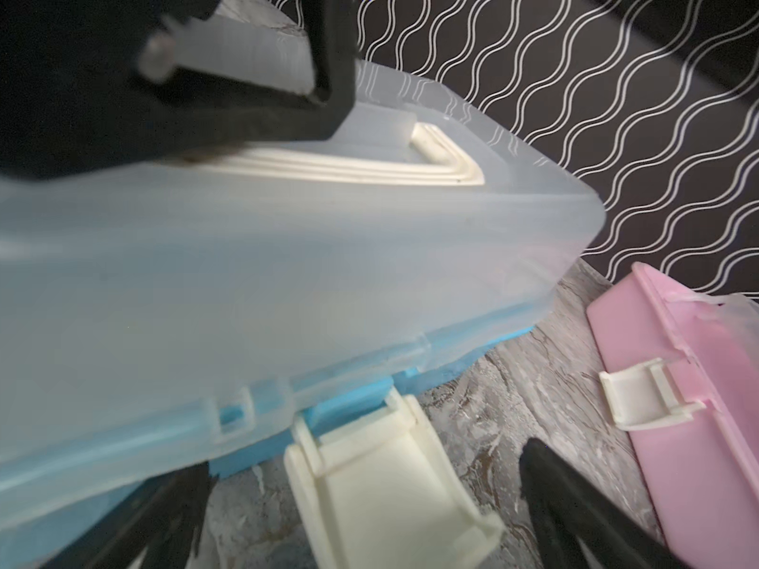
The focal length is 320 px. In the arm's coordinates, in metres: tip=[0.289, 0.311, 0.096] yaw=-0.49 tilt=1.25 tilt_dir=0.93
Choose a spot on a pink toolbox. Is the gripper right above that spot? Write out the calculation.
Pink toolbox: at (692, 408)
Spot straight below the gripper: (297, 512)
Error right in the picture ≈ 0.273 m
Error up in the picture ≈ 0.071 m
Picture right, in the arm's axes = (cos(yaw), sin(yaw)) = (cos(-0.49), sin(-0.49)) = (0.882, -0.471)
Picture up, in the arm's axes = (-sin(yaw), cos(yaw)) = (0.471, 0.882)
Move = error right × picture right + error up × picture up = 0.273 × (0.882, -0.471) + 0.071 × (0.471, 0.882) = (0.274, -0.066) m
Target = tip + move = (0.289, 0.311) + (0.274, -0.066) = (0.563, 0.245) m
Length of the move = √(0.274² + (-0.066)²) = 0.282 m
Lined up (within 0.02 m)? 0.282 ≥ 0.02, so no
